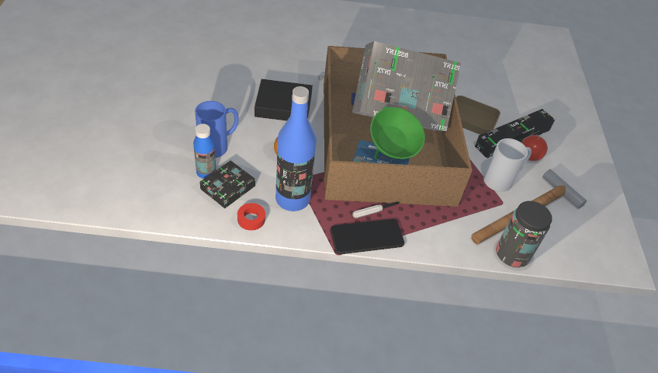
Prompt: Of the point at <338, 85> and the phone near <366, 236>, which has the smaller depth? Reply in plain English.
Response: Looking at the point at <338, 85> and the phone near <366, 236>, what sits nearer the lens is the phone near <366, 236>.

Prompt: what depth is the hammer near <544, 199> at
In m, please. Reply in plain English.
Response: Along the camera's viewing axis, the hammer near <544, 199> is 1.37 m out.

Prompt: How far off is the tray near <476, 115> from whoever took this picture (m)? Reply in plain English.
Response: The depth at the tray near <476, 115> is 1.57 m.

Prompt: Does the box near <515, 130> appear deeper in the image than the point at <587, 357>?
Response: no

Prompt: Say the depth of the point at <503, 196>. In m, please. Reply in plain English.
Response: The depth at the point at <503, 196> is 1.40 m.

